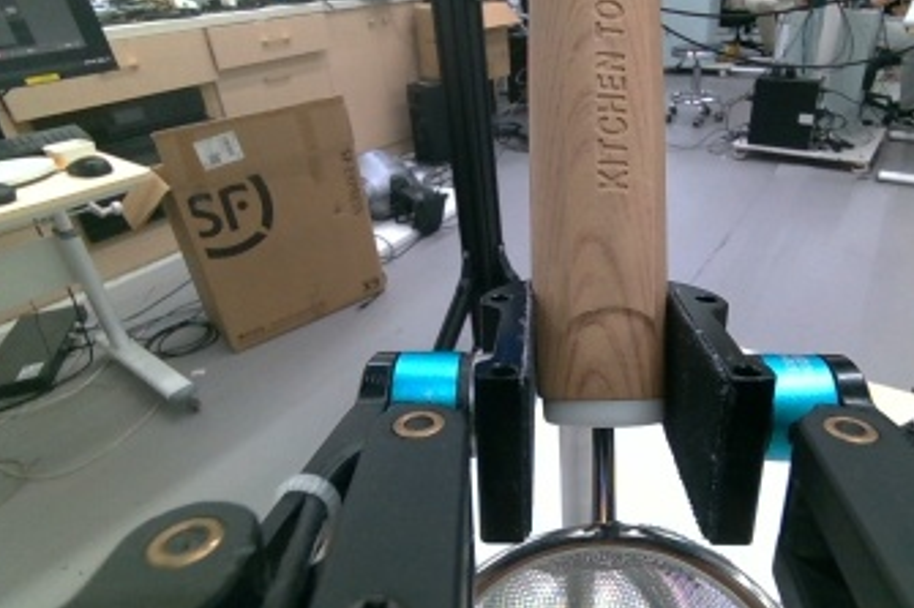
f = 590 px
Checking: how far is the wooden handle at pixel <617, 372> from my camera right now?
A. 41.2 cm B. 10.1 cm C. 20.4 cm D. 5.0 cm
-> B.
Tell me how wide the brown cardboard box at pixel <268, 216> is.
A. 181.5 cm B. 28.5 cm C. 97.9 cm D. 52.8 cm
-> D.
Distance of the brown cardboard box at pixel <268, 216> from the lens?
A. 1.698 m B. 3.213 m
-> A.
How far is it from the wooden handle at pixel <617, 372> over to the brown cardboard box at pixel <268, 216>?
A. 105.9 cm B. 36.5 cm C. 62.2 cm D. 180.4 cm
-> D.
